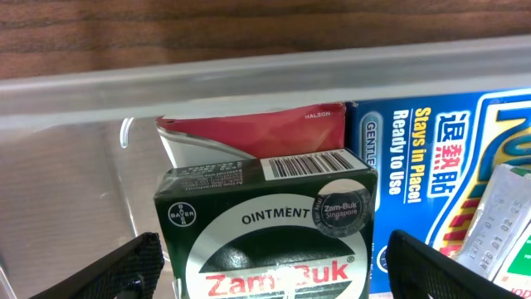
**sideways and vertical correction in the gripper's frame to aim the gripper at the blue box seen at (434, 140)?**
right 66 mm, then up 29 mm

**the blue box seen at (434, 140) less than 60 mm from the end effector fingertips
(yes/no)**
no

